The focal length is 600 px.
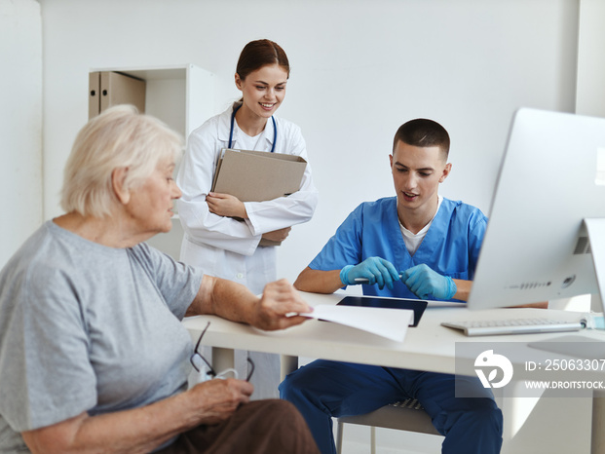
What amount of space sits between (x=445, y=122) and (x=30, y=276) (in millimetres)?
1857

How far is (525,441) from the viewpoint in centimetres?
220

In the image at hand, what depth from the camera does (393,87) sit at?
250 centimetres

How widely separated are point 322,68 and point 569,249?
1741 millimetres

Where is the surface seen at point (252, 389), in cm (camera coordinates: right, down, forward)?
(-10, 31, 115)

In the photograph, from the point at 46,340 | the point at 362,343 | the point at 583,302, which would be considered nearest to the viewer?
the point at 46,340

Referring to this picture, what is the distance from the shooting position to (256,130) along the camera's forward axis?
84.2 inches

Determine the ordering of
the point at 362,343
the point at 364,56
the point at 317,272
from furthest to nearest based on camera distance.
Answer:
the point at 364,56
the point at 317,272
the point at 362,343

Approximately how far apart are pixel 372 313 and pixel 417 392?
426 millimetres

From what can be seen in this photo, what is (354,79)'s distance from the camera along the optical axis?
2.57 metres

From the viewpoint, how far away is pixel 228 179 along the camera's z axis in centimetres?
196

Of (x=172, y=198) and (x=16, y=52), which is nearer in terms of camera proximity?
(x=172, y=198)

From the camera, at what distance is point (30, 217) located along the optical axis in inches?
123

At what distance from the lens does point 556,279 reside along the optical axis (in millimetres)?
1115

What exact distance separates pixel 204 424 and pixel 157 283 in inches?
12.0

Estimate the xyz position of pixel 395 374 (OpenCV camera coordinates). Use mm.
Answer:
(245, 391, 1582)

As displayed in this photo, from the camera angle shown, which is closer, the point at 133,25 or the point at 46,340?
the point at 46,340

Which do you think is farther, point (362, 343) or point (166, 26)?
point (166, 26)

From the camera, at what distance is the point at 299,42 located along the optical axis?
8.71 ft

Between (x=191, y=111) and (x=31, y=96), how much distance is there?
39.9 inches

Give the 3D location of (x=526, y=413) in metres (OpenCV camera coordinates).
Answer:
(0.82, 0.68, 2.19)

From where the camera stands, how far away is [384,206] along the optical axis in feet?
6.02

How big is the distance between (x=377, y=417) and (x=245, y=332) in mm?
517
